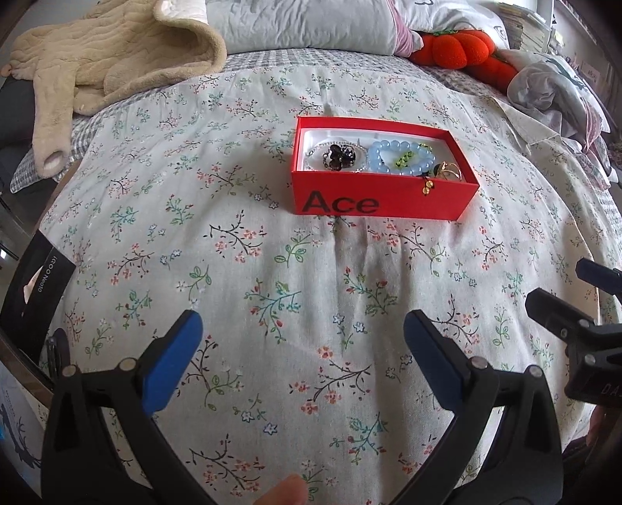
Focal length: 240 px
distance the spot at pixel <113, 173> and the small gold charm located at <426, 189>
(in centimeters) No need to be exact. 42 centimeters
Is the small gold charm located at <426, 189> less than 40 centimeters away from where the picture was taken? yes
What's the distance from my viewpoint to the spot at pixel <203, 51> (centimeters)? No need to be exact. 37 centimeters
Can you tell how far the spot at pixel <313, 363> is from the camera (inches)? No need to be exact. 6 inches
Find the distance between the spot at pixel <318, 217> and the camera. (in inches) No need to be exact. 9 inches
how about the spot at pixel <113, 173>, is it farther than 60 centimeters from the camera no
